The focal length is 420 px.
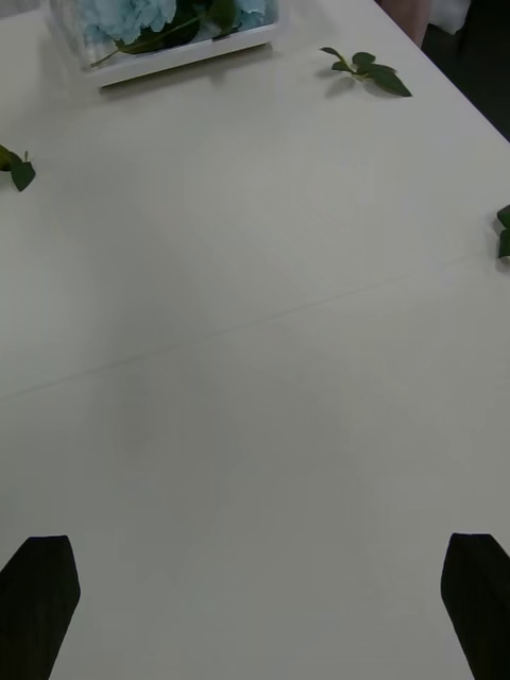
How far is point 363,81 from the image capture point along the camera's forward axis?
0.635 m

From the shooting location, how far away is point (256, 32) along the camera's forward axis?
663 millimetres

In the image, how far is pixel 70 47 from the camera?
63.9 cm

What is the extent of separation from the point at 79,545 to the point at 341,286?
361mm

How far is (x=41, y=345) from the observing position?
1.531ft

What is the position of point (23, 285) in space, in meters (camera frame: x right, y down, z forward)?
(-0.278, -0.069, 0.512)

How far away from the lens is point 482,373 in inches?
15.63

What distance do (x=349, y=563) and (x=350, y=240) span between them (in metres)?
0.338

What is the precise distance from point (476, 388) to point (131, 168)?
1.717ft

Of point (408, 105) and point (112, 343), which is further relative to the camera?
point (408, 105)

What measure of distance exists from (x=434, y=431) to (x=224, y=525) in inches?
8.04

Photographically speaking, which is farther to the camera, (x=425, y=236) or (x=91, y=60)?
(x=91, y=60)

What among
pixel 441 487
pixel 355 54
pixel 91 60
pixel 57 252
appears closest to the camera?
pixel 441 487

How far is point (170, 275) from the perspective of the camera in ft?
1.621

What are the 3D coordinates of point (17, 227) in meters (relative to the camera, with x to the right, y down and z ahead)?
(-0.315, -0.154, 0.561)

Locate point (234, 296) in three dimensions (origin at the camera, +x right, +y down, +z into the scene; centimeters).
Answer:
(-1.7, -5.0, 47.0)

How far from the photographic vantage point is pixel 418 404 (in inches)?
15.36

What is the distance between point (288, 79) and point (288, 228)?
1.041ft

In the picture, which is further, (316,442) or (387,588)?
(316,442)

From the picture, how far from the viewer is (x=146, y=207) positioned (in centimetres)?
55.3

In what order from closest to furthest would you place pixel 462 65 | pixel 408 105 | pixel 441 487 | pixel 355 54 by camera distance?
pixel 441 487
pixel 408 105
pixel 355 54
pixel 462 65

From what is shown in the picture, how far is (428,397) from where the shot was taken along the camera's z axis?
15.44 inches

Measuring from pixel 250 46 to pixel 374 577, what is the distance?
765 mm
